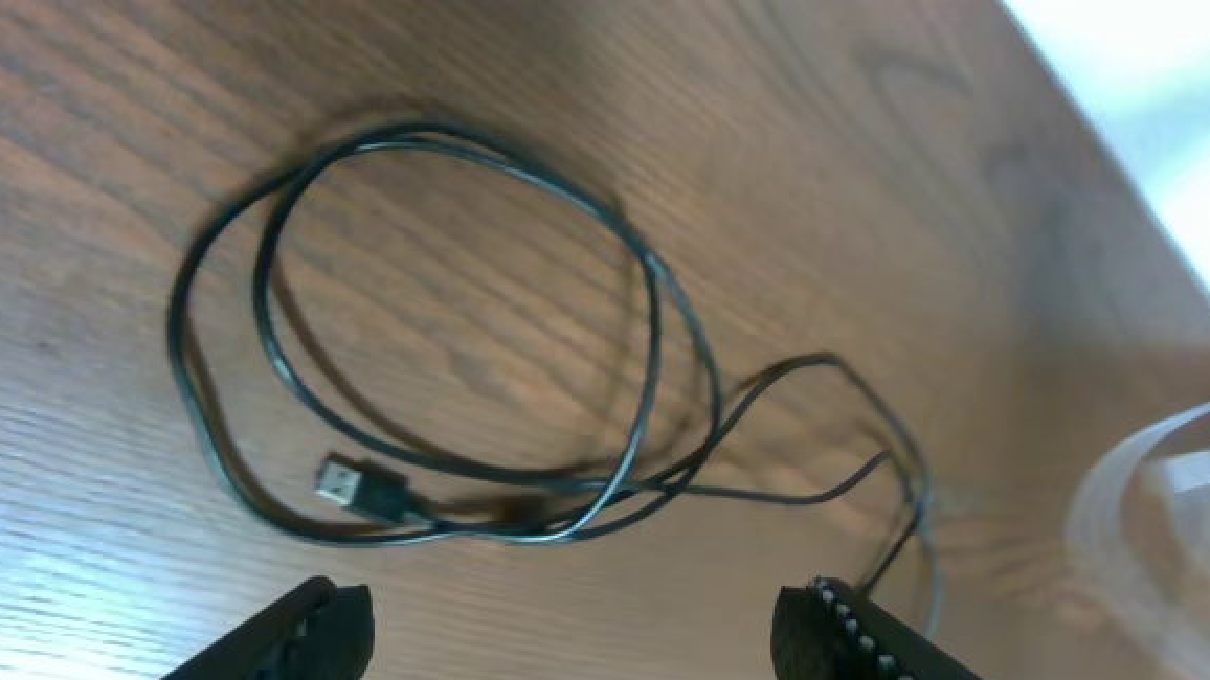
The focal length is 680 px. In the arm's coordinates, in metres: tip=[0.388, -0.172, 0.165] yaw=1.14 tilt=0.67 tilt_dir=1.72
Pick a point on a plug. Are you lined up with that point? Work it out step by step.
Plug: at (369, 490)
Going straight down, the gripper lands at: (302, 424)
Error right in the picture ≈ 0.022 m
Error up in the picture ≈ -0.025 m
Picture right, in the arm's axes = (cos(yaw), sin(yaw)) = (cos(1.14), sin(1.14)) = (0.418, 0.909)
Picture up, in the arm's axes = (-sin(yaw), cos(yaw)) = (-0.909, 0.418)
Move = error right × picture right + error up × picture up = 0.022 × (0.418, 0.909) + (-0.025) × (-0.909, 0.418) = (0.032, 0.010) m
Goal = tip + move = (0.388, -0.172) + (0.032, 0.010) = (0.420, -0.162) m
Length of the move = √(0.032² + 0.010²) = 0.034 m
Lined up (within 0.02 m)? 0.034 ≥ 0.02, so no
